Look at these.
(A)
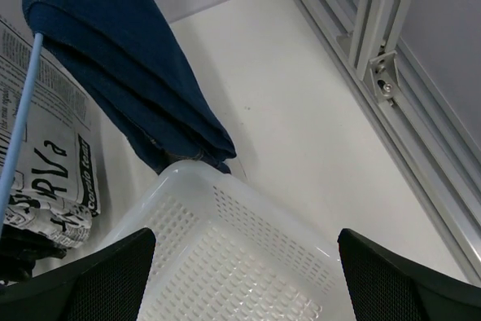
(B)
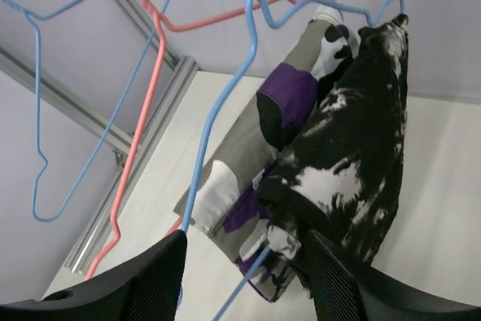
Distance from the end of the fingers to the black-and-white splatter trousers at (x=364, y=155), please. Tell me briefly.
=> Something like 158 mm.
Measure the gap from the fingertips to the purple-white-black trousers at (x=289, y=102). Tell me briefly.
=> My estimate: 194 mm.
